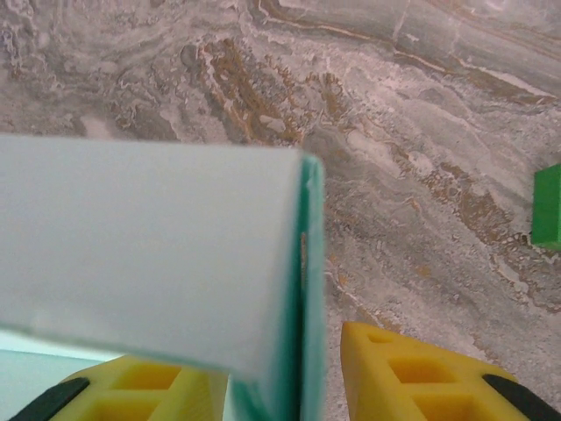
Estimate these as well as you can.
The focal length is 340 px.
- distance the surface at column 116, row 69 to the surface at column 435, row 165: 20.1 cm.
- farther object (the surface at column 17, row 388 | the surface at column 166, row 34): The surface at column 166, row 34.
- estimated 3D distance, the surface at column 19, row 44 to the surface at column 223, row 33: 11.8 cm.
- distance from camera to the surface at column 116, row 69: 20.0 cm.
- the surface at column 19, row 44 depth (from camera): 19.7 cm.
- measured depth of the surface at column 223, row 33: 21.3 cm.
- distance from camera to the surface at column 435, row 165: 21.1 cm.
